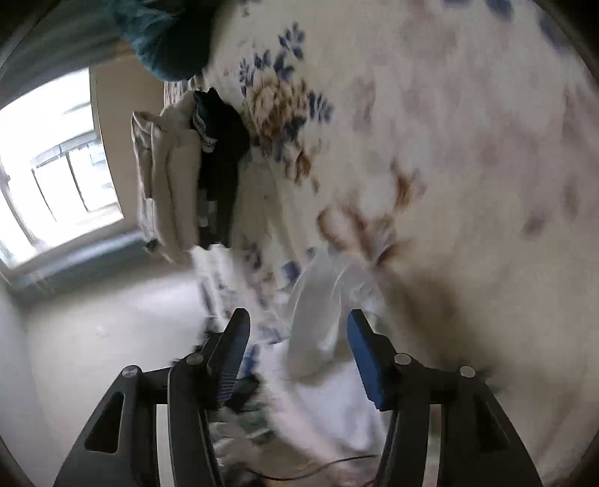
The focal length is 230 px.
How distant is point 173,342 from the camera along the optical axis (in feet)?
5.49

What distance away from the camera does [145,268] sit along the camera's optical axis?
189.9cm

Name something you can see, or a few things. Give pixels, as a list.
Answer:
- thin dark cable (318, 470)
- blanket (449, 149)
- bright window (49, 168)
- garment (318, 337)

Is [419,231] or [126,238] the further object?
[126,238]

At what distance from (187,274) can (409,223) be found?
7.359 ft

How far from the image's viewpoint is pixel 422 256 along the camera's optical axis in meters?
0.14

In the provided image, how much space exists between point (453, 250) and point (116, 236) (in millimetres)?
2285

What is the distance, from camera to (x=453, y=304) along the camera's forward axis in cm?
12.0

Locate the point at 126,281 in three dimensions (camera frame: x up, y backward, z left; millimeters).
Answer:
(-256, -1757, 1682)

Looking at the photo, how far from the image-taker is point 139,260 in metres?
1.79

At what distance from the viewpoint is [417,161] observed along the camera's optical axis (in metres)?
0.12

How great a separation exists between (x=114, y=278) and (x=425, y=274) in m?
2.49

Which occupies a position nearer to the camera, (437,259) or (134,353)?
(437,259)

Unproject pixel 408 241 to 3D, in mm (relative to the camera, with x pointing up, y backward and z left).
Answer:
(9, -142, -70)

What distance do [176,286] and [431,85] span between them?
89.08 inches

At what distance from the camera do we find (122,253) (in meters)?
1.61

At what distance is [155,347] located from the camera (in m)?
1.59

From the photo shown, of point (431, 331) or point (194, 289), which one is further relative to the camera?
point (194, 289)
